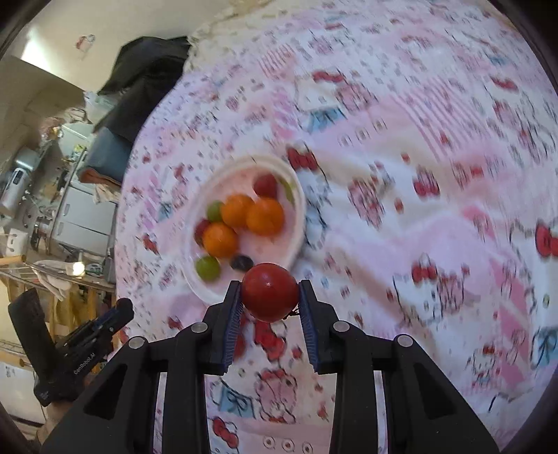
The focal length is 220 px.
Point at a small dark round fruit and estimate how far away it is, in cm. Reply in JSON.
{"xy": [264, 186], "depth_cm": 24.8}
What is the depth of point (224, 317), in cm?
8.4
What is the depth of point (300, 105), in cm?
26.9
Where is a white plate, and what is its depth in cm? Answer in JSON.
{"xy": [235, 177], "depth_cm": 30.2}
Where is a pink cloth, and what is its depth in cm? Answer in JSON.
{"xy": [415, 114], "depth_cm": 16.3}
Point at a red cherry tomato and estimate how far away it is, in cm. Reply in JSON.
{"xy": [268, 289], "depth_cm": 11.5}
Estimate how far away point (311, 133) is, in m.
0.239
